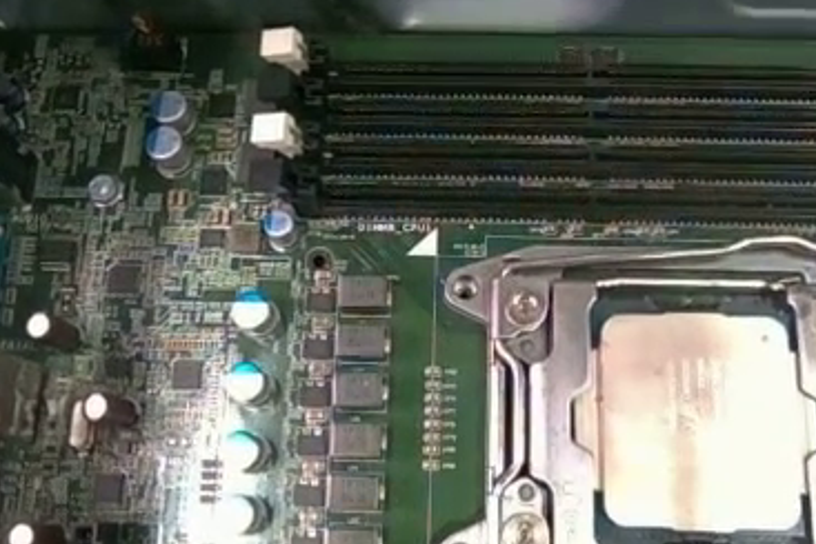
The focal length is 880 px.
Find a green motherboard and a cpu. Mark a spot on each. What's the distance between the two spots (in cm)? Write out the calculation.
Green motherboard: pixel (185, 294), depth: about 19.5 cm
Cpu: pixel (703, 414), depth: about 17.8 cm
Offset across the image: about 11.2 cm
Depth offset = 19.5 - 17.8 = 1.7 cm
Total distance = sqrt(offset across the image^2 + depth offset^2) = sqrt(11.2^2 + 1.7^2) = 11.3 cm
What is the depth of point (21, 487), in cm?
18.4
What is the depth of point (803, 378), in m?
0.180
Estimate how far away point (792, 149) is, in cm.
19.9
